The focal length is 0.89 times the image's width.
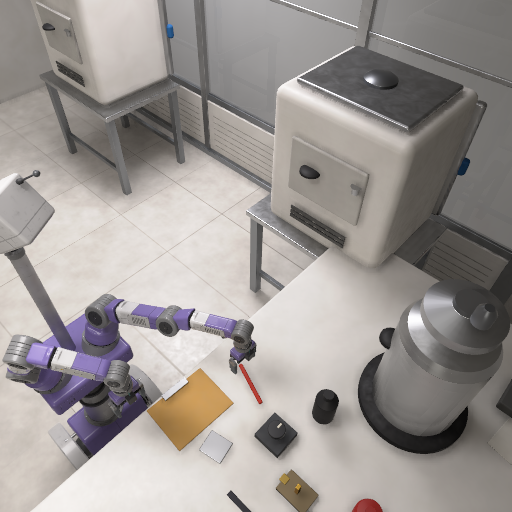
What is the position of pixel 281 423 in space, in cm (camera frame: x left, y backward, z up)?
(-9.8, -175.2, -64.3)

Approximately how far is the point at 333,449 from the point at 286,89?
1569 millimetres

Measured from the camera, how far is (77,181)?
162.15 inches

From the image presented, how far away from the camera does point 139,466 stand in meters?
1.71

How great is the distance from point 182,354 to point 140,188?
1.74 m

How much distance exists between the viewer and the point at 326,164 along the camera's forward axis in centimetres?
214.5

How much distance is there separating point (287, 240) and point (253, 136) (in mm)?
1540

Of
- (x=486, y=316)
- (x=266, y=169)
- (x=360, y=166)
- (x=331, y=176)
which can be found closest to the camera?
(x=486, y=316)

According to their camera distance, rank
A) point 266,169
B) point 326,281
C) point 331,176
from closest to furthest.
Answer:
point 331,176 < point 326,281 < point 266,169

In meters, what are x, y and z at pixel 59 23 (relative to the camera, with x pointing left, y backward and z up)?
(1.373, -3.192, 1.625)

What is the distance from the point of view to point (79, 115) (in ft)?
15.87

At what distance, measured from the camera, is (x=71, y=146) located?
14.186ft

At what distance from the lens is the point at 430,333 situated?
141.2 centimetres

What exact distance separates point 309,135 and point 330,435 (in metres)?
1.32

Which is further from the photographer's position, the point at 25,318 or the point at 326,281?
the point at 25,318

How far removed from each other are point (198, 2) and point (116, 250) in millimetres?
1974

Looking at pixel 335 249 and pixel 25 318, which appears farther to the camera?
pixel 25 318

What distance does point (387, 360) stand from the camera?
1671 millimetres

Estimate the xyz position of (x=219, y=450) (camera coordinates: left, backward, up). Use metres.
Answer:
(0.140, -1.747, -0.744)

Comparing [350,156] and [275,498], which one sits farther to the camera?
[350,156]

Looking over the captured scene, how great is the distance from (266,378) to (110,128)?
244.4cm

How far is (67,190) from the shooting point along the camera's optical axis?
13.237 ft

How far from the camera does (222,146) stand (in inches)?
166.67
